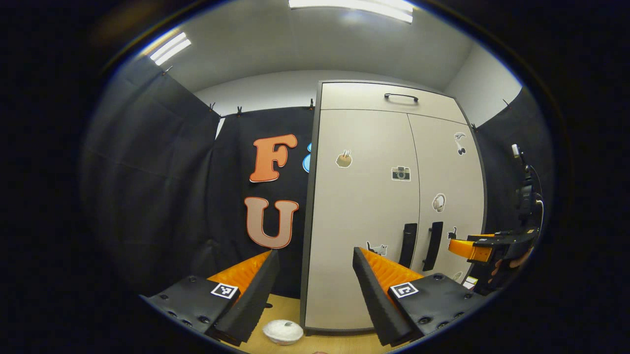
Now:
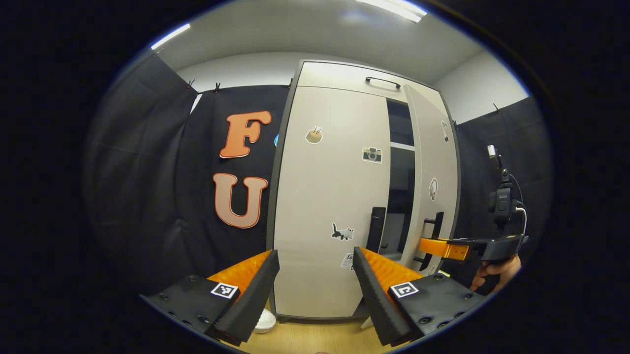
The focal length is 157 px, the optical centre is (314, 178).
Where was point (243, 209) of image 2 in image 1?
[275, 231]
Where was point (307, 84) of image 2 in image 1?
[331, 107]
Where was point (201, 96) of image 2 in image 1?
[224, 120]
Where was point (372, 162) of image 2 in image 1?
[401, 181]
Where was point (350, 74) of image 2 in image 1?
[369, 93]
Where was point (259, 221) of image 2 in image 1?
[291, 242]
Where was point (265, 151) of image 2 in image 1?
[293, 175]
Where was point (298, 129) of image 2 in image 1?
[327, 153]
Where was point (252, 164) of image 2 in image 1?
[282, 188]
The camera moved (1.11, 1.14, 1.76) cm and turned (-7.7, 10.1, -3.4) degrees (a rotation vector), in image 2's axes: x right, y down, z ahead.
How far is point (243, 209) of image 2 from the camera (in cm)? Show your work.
Match in image 1: (275, 231)
Lens distortion: too large to triangulate
Depth by eye ≈ 76.7 cm
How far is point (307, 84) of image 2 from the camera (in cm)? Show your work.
Match in image 1: (331, 107)
Lens distortion: too large to triangulate
Depth by eye ≈ 38.0 cm
